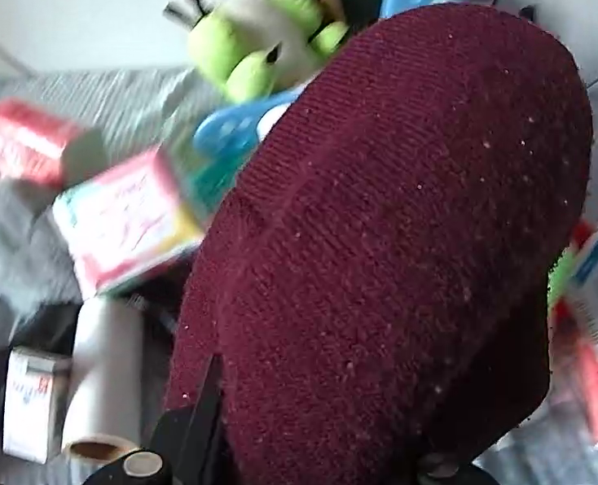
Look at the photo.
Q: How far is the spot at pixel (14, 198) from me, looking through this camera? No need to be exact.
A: approx. 30 cm
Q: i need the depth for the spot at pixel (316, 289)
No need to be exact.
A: approx. 8 cm
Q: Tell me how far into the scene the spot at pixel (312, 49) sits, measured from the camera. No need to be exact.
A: approx. 47 cm
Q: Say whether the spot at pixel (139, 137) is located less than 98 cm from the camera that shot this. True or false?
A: true
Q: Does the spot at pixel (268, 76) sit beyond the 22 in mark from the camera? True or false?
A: false
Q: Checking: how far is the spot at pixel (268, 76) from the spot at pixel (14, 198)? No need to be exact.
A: approx. 23 cm
